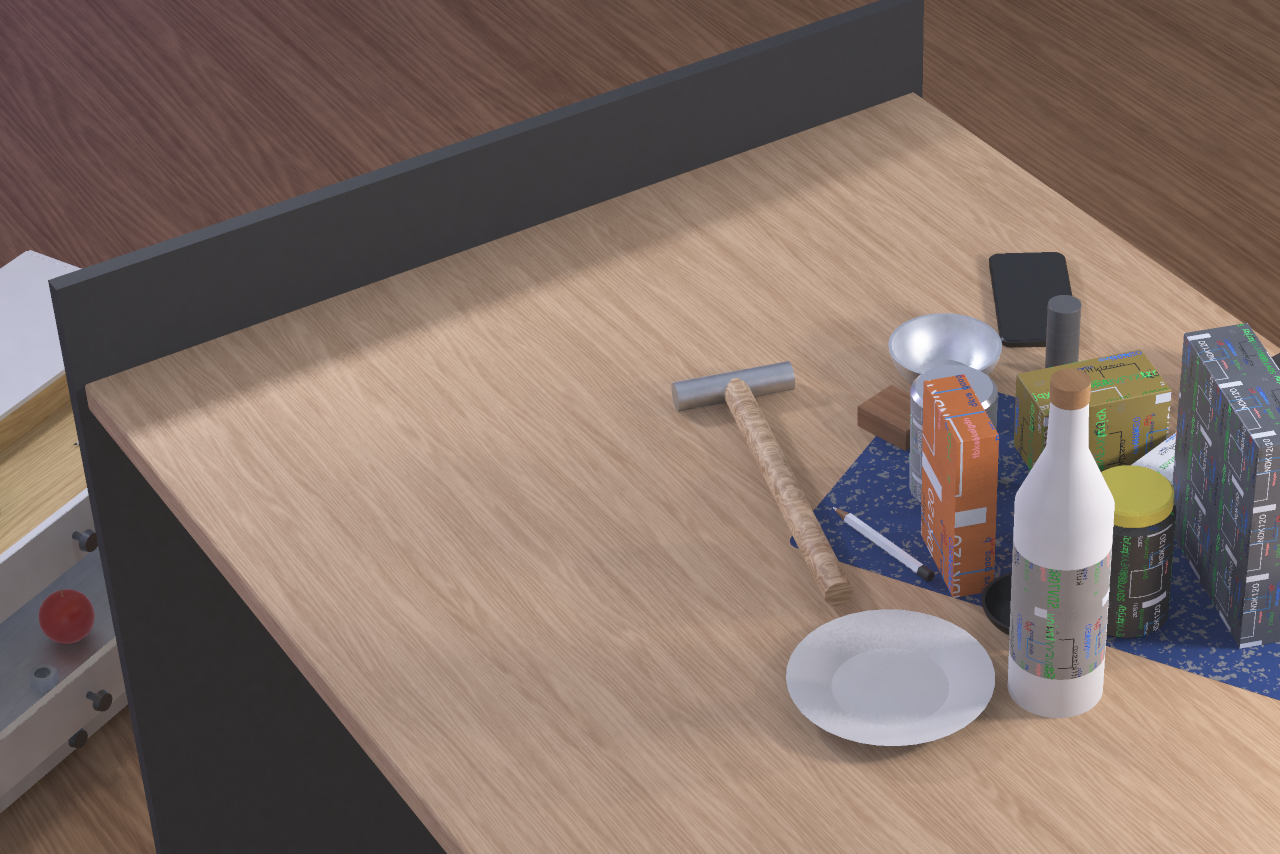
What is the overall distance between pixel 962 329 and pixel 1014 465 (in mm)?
180

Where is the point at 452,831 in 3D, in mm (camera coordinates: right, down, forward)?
(-144, 310, 2304)

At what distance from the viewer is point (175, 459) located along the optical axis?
2711 millimetres

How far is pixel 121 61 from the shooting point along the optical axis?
5.289 m

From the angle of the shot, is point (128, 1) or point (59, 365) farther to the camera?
point (128, 1)

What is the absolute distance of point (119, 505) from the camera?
2.905 meters

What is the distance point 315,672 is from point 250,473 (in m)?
0.284

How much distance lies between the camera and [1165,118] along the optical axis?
16.329ft

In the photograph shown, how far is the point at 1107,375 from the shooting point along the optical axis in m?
2.618

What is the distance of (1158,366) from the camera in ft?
9.065

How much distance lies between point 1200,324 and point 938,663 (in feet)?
1.827

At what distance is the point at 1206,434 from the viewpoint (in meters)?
2.433

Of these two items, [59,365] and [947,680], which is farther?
[59,365]

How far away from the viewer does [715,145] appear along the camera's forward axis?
3.079m

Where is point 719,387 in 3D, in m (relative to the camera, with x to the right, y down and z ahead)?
(0.072, -0.036, 2.728)

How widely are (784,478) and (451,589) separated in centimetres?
30.7

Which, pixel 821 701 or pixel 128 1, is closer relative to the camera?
pixel 821 701
